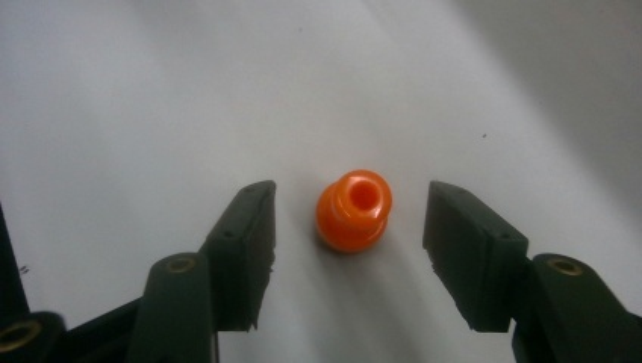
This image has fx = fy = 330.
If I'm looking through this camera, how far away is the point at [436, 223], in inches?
It's roughly 3.6 inches from the lens.
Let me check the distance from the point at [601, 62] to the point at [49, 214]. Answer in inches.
The distance is about 10.1 inches.
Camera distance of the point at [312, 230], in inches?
Roughly 5.2 inches from the viewpoint.
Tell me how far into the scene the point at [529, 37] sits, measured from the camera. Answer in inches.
The camera is 6.4 inches from the point at [529, 37].
